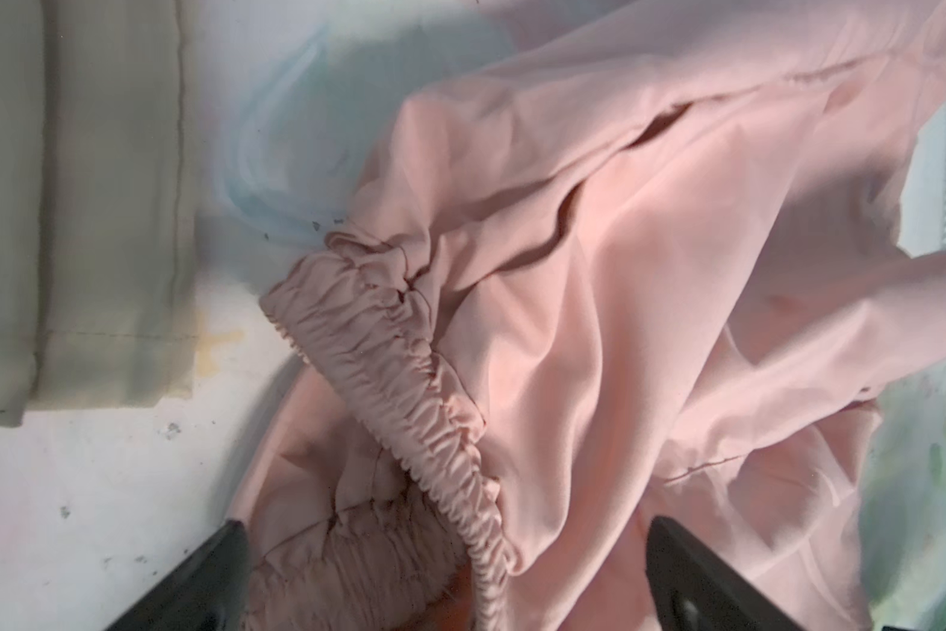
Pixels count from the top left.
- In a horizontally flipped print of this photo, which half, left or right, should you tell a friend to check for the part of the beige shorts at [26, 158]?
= right
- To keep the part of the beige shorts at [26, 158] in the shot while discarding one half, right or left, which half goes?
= right
